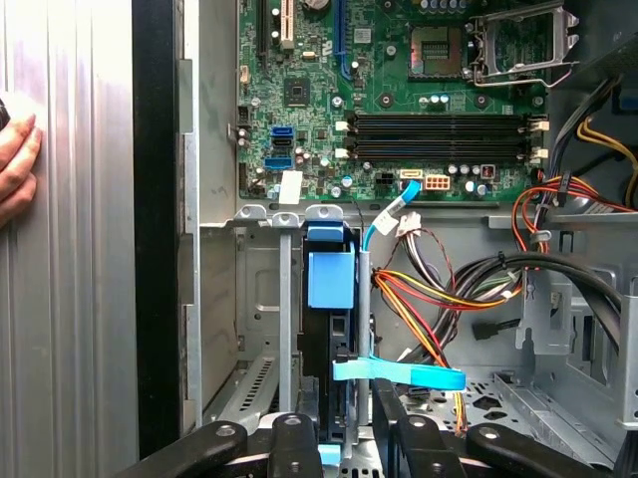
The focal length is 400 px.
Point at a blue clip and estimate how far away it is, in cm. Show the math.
Pixel: (433, 377)
Endpoints: (333, 366), (465, 379)
Apparent span = √((465 - 333)² + (379 - 366)²) = 133 px
Physical span ≈ 6.1 cm
Distance from the camera = focal length · physical span / apparent span = 400 · 6.1 / 133 = 18.3 cm
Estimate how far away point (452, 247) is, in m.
0.331
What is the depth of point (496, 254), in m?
0.330
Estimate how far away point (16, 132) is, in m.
0.329
